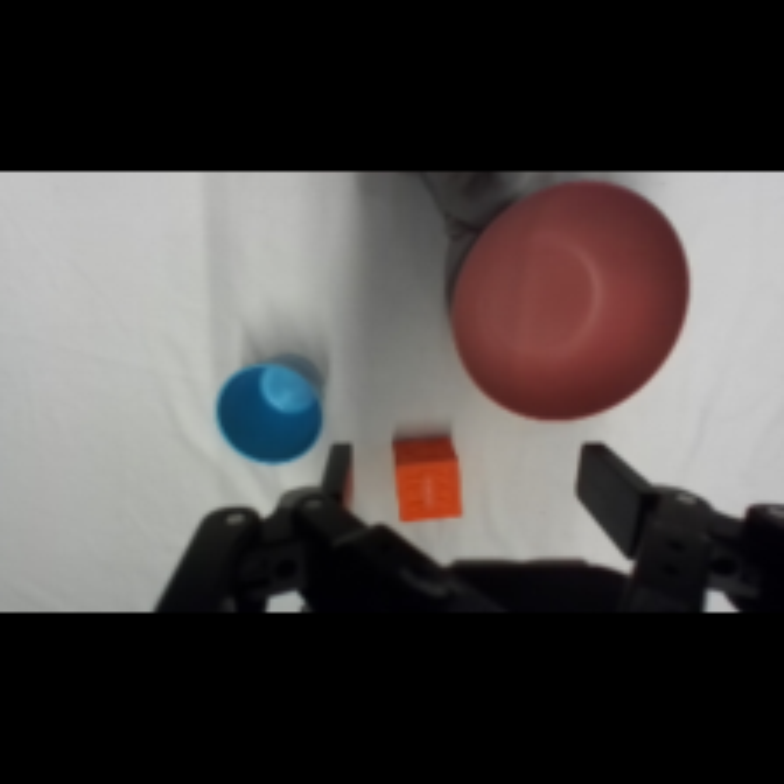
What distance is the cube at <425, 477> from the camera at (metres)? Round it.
Approximately 0.36 m.
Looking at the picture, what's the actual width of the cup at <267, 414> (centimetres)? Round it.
Approximately 9 cm.
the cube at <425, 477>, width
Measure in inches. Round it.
Approximately 2 in.
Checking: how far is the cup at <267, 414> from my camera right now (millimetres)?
Approximately 383 mm.
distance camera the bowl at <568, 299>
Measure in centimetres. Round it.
Approximately 37 cm.
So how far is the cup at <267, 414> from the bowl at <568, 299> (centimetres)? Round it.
Approximately 28 cm.
